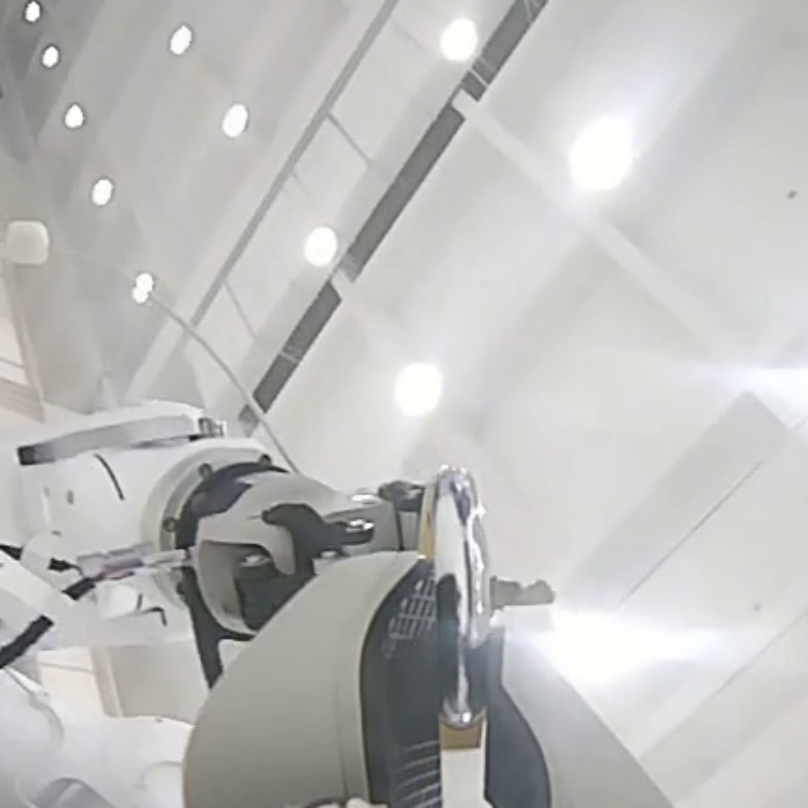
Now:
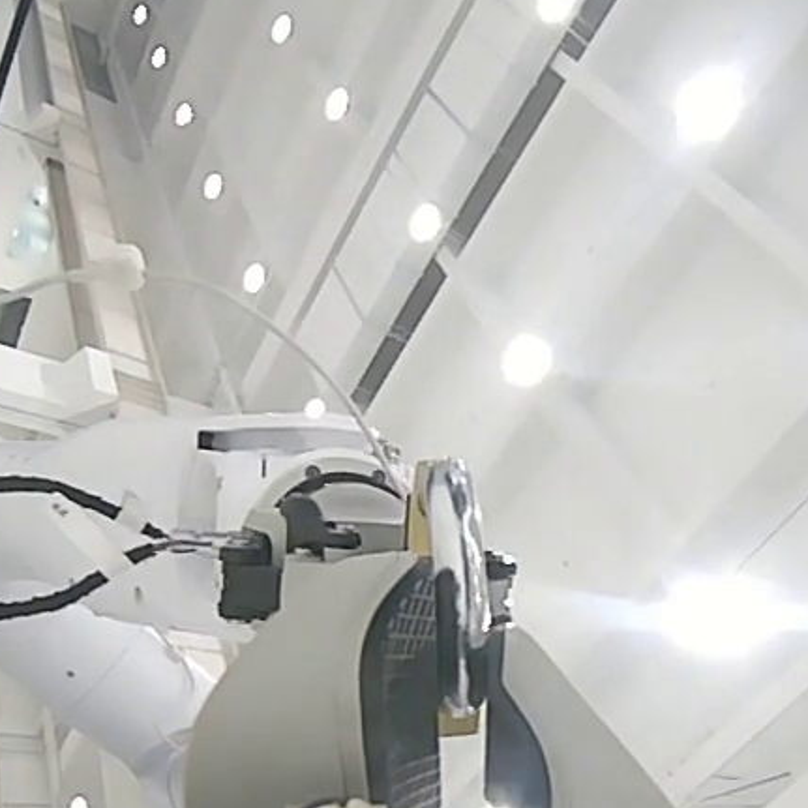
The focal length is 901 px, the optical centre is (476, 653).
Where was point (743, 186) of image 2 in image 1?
[633, 234]
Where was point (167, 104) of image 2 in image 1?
[57, 105]
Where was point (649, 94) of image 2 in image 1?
[546, 140]
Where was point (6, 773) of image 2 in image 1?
out of view
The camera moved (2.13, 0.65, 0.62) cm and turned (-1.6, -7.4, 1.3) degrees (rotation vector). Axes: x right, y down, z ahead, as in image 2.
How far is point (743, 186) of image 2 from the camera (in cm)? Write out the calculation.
Match in image 1: (633, 234)
Lens distortion: too large to triangulate
Estimated depth ≈ 823.8 cm
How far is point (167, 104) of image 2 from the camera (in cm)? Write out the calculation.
Match in image 1: (57, 105)
Lens distortion: too large to triangulate
Estimated depth ≈ 1268.6 cm
